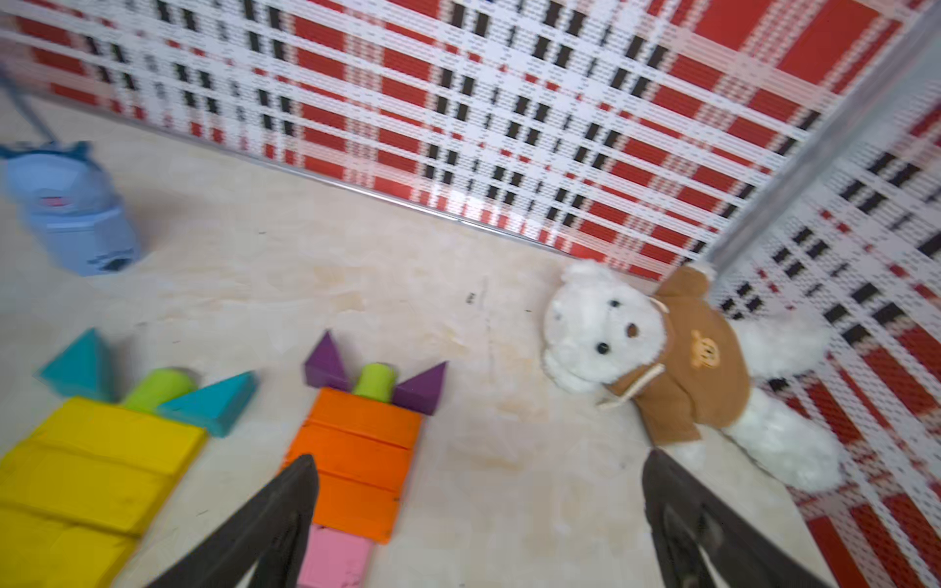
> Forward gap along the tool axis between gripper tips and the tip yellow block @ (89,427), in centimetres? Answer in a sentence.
The along-axis distance from the fingertips to the tip yellow block @ (89,427) works out to 9 centimetres.
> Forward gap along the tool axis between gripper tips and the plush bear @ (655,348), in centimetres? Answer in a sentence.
The along-axis distance from the fingertips to the plush bear works out to 21 centimetres.
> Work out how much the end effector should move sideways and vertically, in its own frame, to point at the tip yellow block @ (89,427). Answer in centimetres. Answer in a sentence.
To line the gripper up with the tip yellow block @ (89,427) in its own frame, it should move 26 centimetres left and 9 centimetres down.
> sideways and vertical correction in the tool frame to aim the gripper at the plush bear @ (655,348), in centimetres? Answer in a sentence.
The sideways and vertical offset from the gripper's axis to the plush bear @ (655,348) is 18 centimetres right and 11 centimetres down.
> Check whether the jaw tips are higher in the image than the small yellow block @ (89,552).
Yes.
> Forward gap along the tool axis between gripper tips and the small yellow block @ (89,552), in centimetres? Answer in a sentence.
The along-axis distance from the fingertips to the small yellow block @ (89,552) works out to 4 centimetres.
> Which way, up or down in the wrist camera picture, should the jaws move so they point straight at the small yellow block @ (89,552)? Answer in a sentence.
From the wrist cam's viewpoint, getting the tool on the small yellow block @ (89,552) means going down.
